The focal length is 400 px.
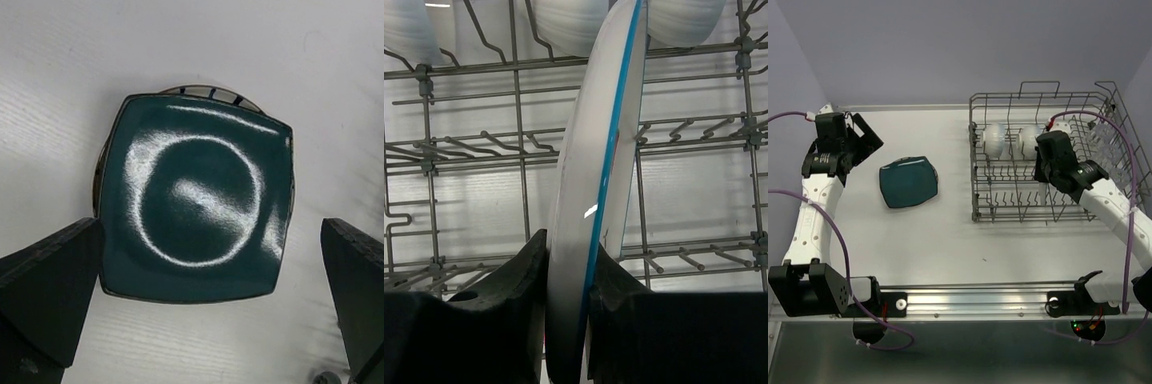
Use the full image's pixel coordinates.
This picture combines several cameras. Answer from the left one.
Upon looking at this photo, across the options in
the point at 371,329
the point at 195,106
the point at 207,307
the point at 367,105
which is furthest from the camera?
the point at 367,105

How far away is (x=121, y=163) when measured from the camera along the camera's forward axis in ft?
1.090

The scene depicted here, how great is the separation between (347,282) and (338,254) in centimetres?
1.2

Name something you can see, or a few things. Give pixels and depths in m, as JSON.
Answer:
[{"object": "teal plate", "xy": [192, 202], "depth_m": 0.358}]

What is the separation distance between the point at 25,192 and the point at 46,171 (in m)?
0.024

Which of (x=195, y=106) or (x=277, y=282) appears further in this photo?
(x=277, y=282)

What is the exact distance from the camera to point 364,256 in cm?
10.1

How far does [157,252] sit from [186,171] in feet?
0.242

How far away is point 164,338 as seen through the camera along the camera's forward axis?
0.390 m

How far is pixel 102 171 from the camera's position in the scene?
33.2 centimetres

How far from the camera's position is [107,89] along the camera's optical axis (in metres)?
0.357

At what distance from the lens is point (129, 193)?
33.6cm

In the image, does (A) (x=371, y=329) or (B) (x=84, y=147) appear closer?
(A) (x=371, y=329)

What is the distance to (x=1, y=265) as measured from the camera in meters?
0.103

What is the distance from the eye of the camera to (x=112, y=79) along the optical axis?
0.357 metres

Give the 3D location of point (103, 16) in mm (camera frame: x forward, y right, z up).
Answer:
(351, -76, 153)

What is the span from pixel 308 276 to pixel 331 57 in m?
0.249

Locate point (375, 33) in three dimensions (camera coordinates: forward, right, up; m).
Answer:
(0.457, 0.218, 0.189)
